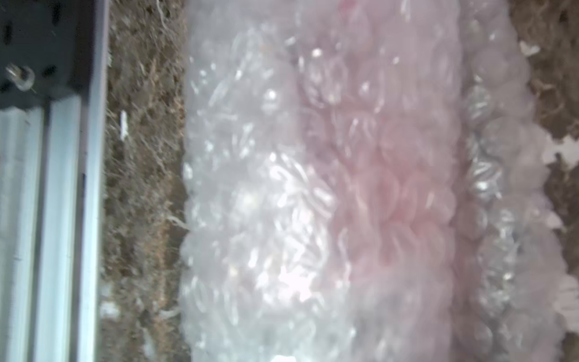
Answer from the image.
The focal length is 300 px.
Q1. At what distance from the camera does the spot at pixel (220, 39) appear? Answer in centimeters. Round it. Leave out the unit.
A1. 7

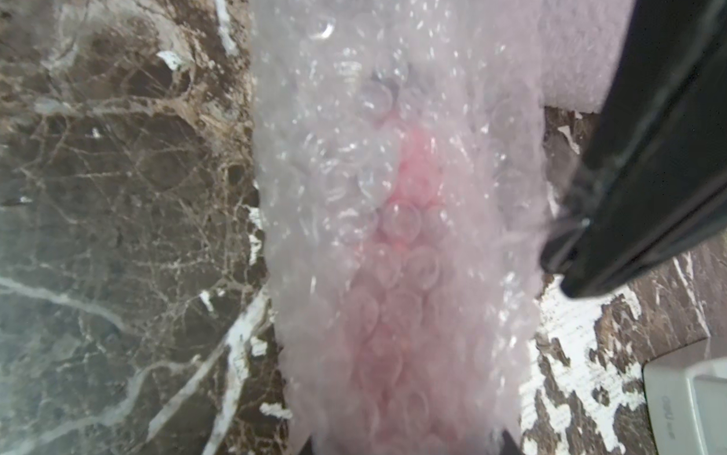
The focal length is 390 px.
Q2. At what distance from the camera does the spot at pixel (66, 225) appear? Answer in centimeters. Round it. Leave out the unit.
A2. 12

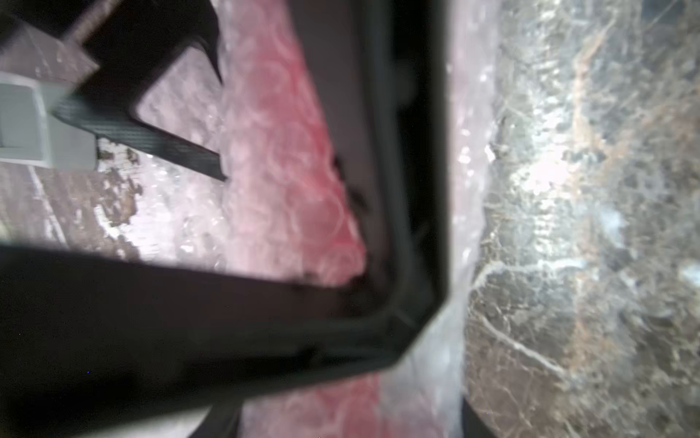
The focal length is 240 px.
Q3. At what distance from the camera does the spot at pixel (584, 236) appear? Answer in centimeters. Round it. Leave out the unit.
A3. 8

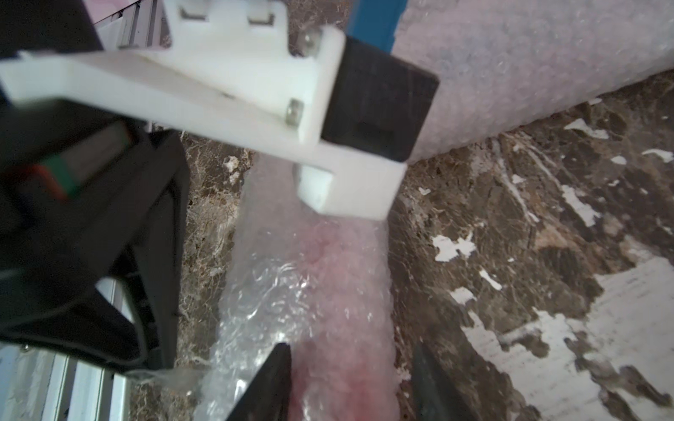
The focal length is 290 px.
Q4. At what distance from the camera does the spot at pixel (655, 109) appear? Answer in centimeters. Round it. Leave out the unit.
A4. 15

